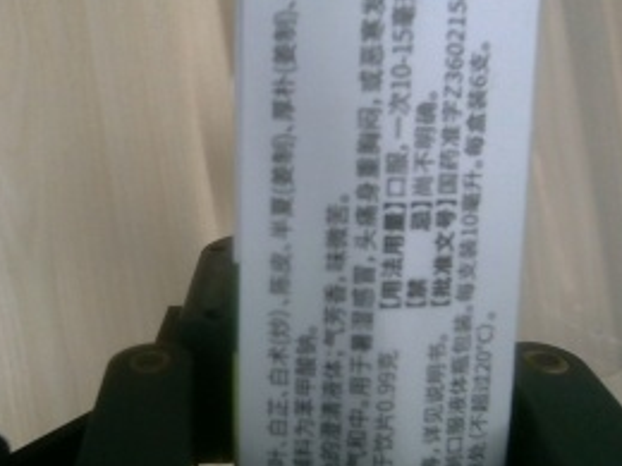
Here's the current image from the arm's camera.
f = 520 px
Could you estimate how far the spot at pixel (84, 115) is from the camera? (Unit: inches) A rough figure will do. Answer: 10
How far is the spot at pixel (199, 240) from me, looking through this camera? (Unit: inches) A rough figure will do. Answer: 11
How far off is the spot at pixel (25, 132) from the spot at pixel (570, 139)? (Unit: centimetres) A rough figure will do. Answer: 30
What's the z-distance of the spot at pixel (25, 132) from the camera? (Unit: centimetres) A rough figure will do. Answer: 26
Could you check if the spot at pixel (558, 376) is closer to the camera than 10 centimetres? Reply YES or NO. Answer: YES
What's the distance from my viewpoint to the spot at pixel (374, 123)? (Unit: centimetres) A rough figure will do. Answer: 6
